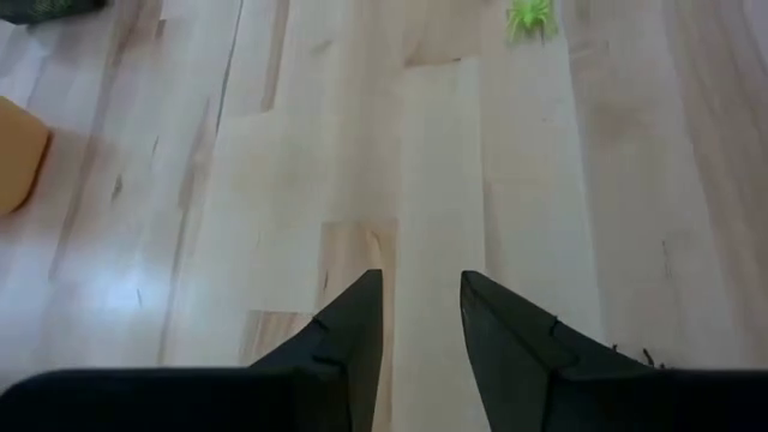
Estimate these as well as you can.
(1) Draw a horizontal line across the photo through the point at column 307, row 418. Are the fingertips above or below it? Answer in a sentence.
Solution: The fingertips appear above the point at column 307, row 418 in the photo.
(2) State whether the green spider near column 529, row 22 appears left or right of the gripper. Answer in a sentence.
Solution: The green spider near column 529, row 22 is positioned to the gripper's right.
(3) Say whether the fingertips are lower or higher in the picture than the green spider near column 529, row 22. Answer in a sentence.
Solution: The fingertips are lower in the picture.
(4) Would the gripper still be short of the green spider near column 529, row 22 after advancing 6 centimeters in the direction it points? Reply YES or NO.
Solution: YES
